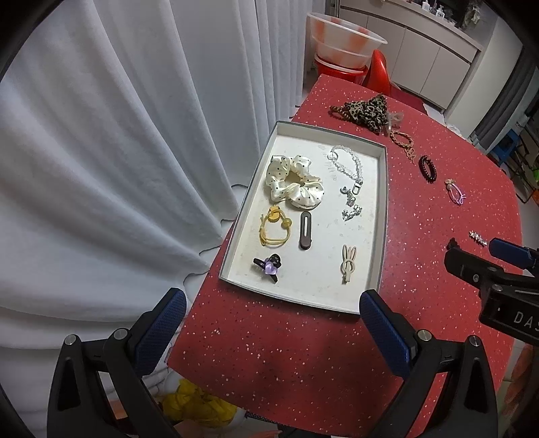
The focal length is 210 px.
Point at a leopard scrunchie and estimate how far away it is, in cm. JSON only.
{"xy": [366, 111], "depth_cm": 35.8}
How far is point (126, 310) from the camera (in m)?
0.368
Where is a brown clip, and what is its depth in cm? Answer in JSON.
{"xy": [306, 231], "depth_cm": 30.3}
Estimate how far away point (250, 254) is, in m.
0.299
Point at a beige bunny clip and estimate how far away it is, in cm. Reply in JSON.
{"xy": [349, 263], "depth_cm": 28.2}
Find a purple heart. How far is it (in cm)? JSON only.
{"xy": [268, 266], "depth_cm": 26.8}
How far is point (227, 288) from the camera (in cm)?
28.8
